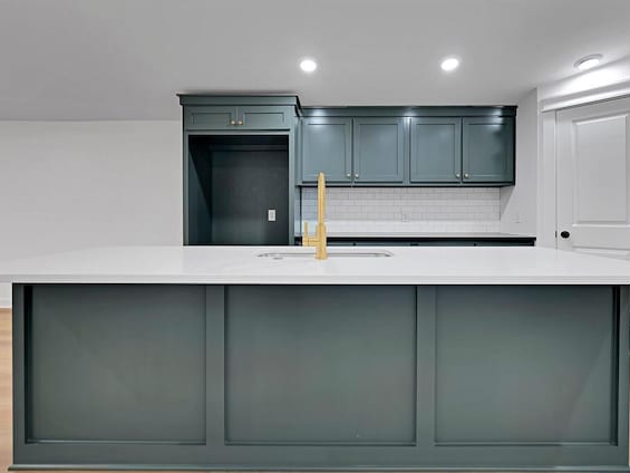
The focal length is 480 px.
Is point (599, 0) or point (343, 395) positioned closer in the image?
point (343, 395)

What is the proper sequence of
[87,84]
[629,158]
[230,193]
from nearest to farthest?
[629,158] → [87,84] → [230,193]

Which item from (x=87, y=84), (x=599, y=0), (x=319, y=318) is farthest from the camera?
(x=87, y=84)

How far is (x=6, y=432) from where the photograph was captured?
2.27 m

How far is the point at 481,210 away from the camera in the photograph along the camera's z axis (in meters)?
5.01

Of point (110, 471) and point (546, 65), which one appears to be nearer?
point (110, 471)

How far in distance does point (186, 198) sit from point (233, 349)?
2.87m

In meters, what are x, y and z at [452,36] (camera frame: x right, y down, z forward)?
(1.01, -1.47, 3.49)

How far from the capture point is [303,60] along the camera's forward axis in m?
3.78

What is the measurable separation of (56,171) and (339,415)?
4.83 meters

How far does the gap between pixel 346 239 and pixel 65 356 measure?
282cm

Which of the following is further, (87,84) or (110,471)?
(87,84)

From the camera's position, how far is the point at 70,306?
6.03 ft

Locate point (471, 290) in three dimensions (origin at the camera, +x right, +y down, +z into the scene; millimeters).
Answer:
(601, 208, 1821)

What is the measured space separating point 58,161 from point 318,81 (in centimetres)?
319

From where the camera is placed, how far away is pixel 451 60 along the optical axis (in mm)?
3777

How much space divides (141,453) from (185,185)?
295cm

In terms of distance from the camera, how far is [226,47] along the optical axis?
3628 millimetres

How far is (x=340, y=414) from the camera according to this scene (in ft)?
6.08

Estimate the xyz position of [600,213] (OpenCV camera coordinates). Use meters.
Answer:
(2.33, -0.19, 3.85)

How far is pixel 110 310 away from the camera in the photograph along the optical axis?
6.05ft

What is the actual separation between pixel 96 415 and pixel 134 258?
0.63 m

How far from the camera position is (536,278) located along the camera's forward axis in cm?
153
